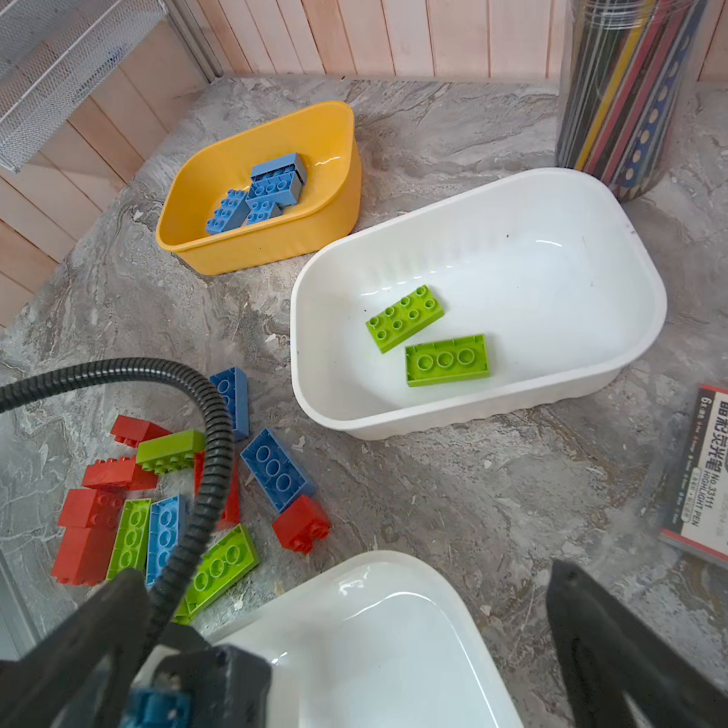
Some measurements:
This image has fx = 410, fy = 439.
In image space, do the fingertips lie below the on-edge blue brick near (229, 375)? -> Yes.
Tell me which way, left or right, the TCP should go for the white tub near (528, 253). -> Right.
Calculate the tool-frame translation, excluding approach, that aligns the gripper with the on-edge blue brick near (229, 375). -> Left 10.5 cm; down 10.7 cm.
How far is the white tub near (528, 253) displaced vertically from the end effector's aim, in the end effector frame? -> Up 0.5 cm.
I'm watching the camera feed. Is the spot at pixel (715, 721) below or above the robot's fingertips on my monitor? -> Below.
